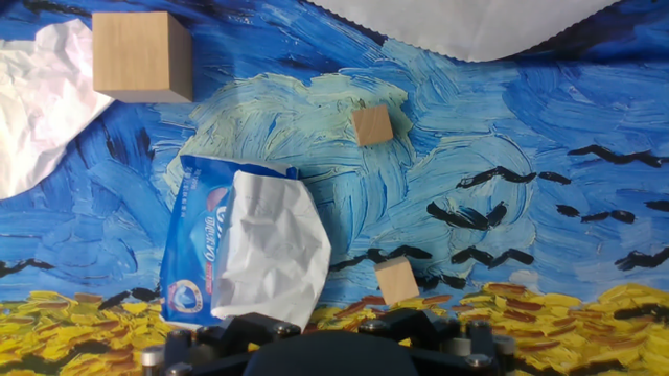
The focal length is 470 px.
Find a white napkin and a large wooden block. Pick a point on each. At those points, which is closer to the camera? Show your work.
White napkin: pixel (52, 103), depth ~ 41.1 cm
Large wooden block: pixel (142, 50), depth ~ 36.4 cm
Compare the depths: 36.4 < 41.1
Answer: large wooden block
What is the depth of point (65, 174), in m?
0.421
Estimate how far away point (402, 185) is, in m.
0.426
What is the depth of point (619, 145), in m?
0.430
